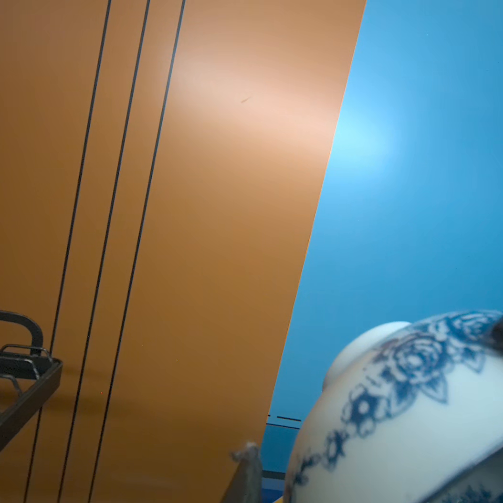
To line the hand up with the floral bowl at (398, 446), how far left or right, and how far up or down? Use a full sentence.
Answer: The end effector points straight at the floral bowl at (398, 446) after shifting 0.8 inches to the right and 1.3 inches up.
